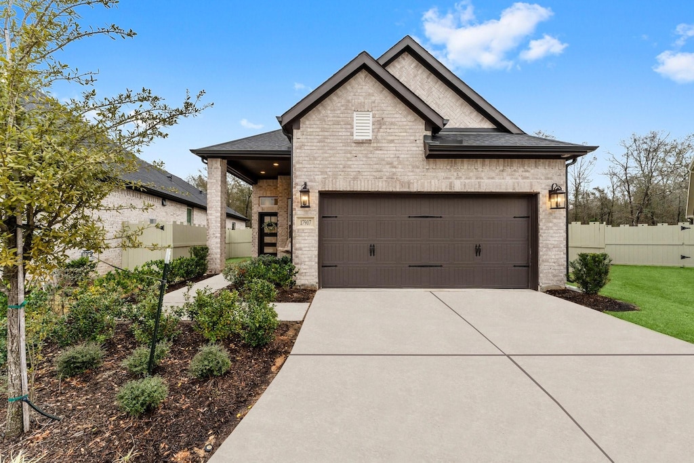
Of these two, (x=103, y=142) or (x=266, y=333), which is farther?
(x=266, y=333)

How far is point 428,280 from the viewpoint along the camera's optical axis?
7.54m

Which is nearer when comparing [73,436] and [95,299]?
[73,436]

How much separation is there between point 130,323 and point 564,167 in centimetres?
987

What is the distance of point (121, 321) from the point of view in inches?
178

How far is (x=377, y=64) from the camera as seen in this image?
7.04m

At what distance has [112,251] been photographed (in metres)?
10.0

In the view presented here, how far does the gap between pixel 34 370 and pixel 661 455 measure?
4954 millimetres

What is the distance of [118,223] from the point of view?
34.9ft

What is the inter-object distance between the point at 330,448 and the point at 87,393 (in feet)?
7.66

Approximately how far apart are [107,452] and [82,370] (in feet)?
4.85

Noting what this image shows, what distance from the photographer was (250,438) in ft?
6.78

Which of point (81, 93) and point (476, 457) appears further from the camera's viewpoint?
point (81, 93)

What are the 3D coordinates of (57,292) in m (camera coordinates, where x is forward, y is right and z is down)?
(4.51, -4.53, 0.95)

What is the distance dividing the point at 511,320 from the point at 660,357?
174 cm

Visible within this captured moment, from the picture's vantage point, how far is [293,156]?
7258 millimetres

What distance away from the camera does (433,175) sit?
7.30 m

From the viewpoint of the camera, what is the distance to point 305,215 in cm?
725

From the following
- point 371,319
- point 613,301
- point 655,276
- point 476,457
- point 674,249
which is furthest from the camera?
point 674,249

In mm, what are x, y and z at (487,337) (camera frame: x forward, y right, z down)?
(4090, 1995, 1509)

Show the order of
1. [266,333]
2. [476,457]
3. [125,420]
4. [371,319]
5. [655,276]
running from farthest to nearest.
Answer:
[655,276], [371,319], [266,333], [125,420], [476,457]

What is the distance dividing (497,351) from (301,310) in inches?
131

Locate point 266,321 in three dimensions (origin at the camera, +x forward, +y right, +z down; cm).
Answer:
(361, -101, 113)
